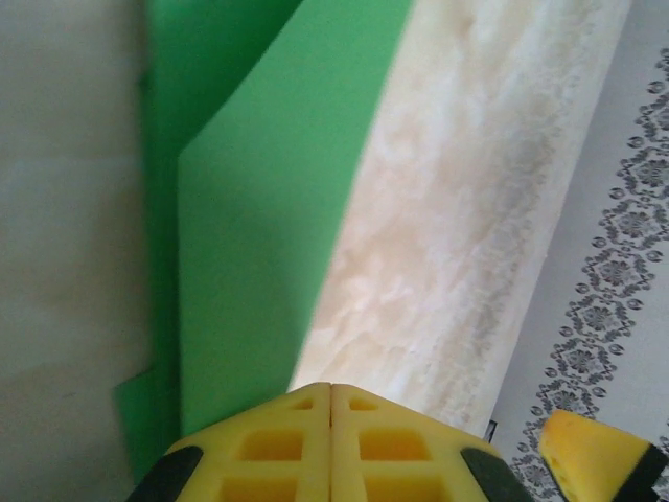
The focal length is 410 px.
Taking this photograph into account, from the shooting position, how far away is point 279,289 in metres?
0.081

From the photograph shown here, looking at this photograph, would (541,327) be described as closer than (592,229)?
No

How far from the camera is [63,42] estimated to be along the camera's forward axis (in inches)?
1.83

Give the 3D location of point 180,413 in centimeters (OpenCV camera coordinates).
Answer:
(-2.7, 2.9, 7.5)

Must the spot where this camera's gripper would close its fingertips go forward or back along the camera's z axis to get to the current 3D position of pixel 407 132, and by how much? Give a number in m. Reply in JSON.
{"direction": "forward", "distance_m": 0.024}

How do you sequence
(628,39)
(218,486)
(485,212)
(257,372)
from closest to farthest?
(218,486)
(257,372)
(485,212)
(628,39)

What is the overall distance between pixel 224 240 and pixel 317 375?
0.211 ft

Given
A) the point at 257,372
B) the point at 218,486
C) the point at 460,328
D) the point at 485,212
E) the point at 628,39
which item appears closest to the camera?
the point at 218,486

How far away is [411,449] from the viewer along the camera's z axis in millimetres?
72

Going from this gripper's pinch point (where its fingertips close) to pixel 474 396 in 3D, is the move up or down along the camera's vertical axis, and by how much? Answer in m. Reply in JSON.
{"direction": "down", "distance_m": 0.090}

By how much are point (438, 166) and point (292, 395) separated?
0.096 metres

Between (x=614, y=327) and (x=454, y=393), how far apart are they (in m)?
0.323

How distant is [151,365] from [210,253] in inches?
0.88

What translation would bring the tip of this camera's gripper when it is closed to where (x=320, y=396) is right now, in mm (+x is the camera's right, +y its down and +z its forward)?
(-2, -6, -11)

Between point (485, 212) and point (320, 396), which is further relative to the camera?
point (485, 212)

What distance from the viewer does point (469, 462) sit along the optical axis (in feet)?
0.198

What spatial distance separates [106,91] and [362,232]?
7.4 centimetres

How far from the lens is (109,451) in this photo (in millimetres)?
69

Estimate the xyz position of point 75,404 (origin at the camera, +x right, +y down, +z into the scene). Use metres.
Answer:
(-0.038, 0.023, 0.061)

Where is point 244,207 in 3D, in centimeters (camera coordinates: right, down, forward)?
(-1.4, -0.8, 7.0)

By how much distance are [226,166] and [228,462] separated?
4.5 centimetres

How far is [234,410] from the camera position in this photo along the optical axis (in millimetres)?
77

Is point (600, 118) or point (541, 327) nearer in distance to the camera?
point (600, 118)

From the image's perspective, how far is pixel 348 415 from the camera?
74mm

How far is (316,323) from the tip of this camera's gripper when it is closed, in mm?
23

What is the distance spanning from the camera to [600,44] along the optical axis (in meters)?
0.332

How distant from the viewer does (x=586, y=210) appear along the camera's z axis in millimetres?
490
